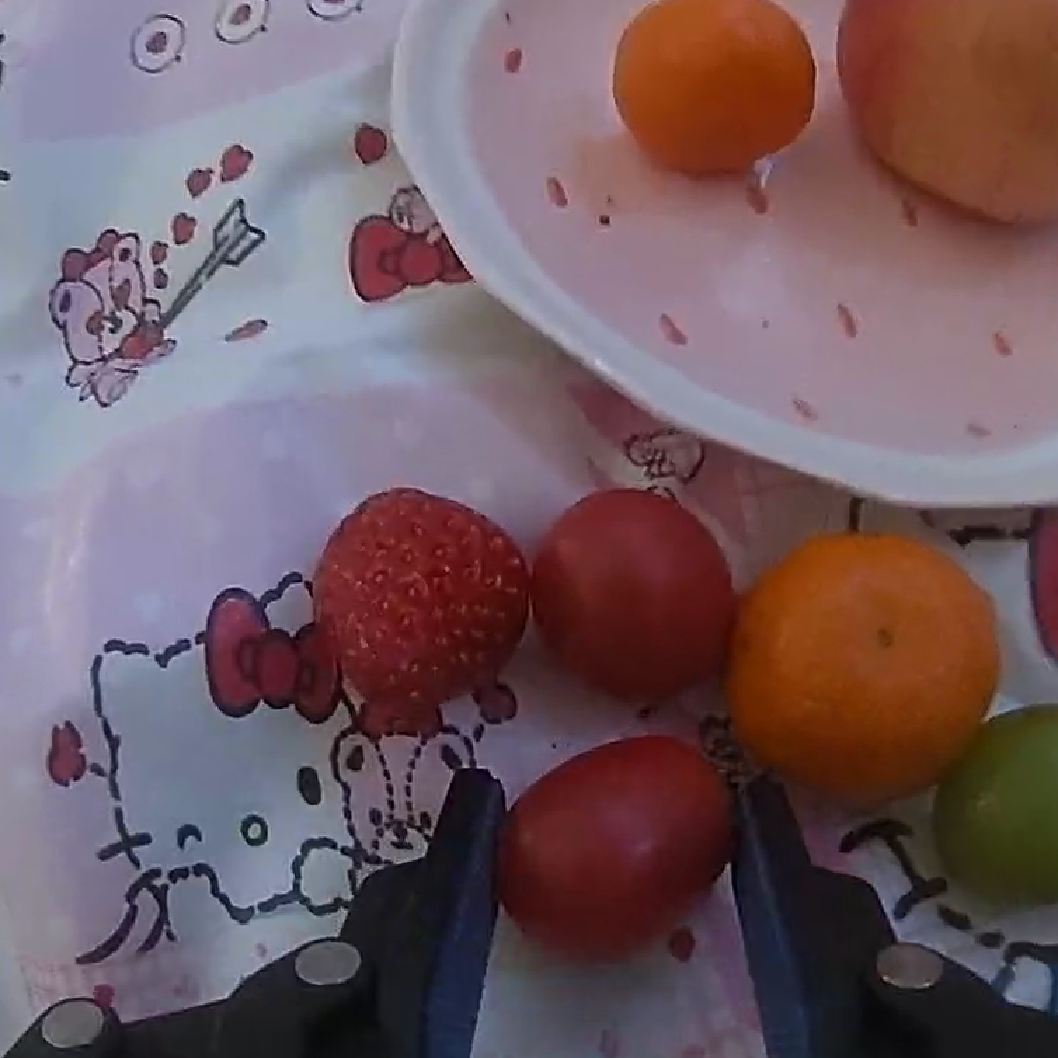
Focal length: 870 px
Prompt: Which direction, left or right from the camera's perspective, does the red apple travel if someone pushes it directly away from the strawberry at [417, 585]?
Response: right

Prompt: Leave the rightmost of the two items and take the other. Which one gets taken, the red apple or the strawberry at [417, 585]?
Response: the strawberry

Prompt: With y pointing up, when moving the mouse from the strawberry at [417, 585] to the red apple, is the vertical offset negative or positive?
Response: positive

